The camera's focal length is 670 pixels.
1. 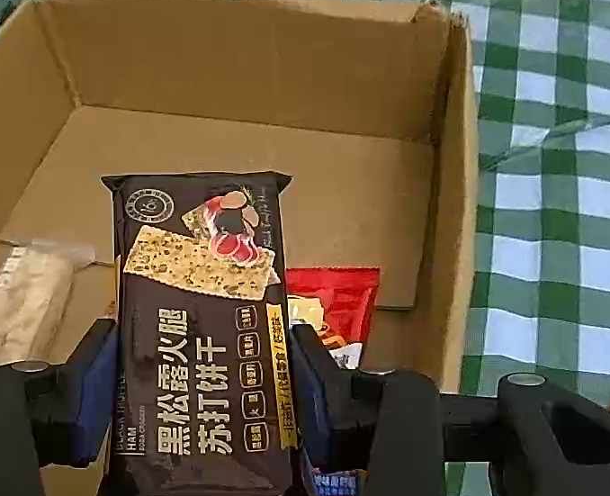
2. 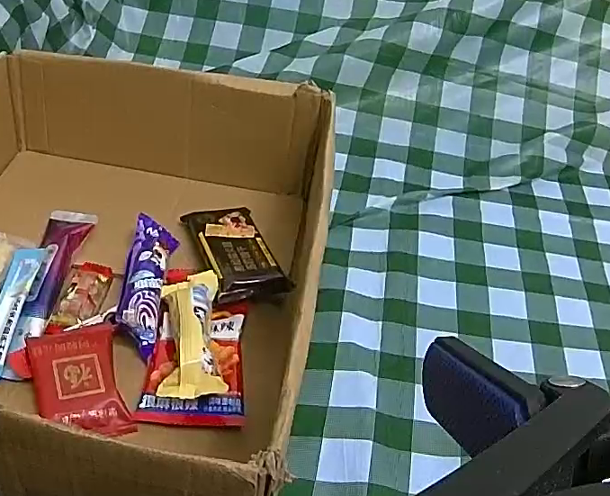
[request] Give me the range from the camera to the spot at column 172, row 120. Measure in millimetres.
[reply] about 522 mm
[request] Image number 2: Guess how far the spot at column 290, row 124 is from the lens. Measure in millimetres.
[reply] about 511 mm
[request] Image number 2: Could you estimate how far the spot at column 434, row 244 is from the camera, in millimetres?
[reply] about 568 mm
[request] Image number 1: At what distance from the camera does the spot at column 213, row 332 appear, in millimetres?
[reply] about 136 mm
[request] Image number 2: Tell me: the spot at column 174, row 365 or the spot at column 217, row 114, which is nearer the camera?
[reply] the spot at column 174, row 365
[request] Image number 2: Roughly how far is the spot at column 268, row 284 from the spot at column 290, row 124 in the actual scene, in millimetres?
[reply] about 140 mm
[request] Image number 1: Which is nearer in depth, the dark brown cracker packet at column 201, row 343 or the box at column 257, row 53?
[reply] the dark brown cracker packet
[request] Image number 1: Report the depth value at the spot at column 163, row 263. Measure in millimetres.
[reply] about 145 mm
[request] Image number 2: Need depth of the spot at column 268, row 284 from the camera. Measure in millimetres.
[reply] about 436 mm
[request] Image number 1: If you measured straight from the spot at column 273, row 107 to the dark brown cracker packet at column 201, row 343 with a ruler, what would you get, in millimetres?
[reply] about 310 mm
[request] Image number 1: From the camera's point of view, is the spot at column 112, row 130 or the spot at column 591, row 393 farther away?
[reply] the spot at column 112, row 130
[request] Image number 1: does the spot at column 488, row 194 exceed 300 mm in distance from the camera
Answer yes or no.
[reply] yes
